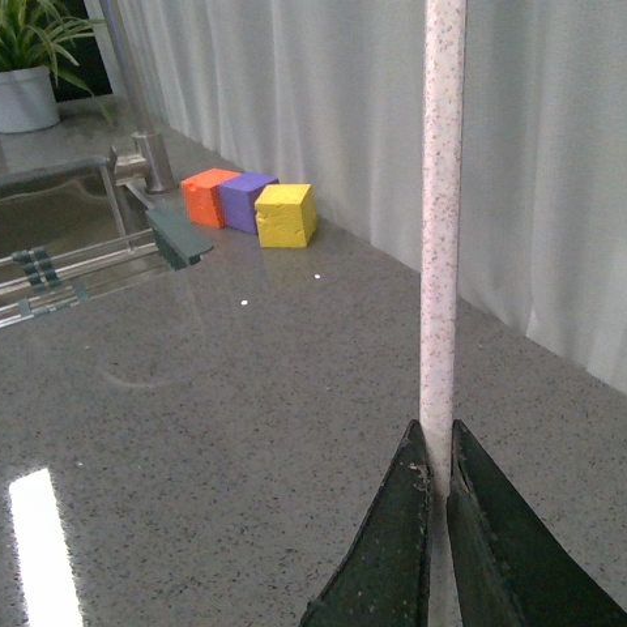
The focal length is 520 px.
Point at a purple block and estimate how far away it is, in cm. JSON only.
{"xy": [241, 190], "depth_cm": 65.7}
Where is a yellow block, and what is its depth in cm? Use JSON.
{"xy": [288, 218], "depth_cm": 63.0}
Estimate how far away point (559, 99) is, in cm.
37.8
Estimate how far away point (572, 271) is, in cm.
42.8
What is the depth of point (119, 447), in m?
0.390
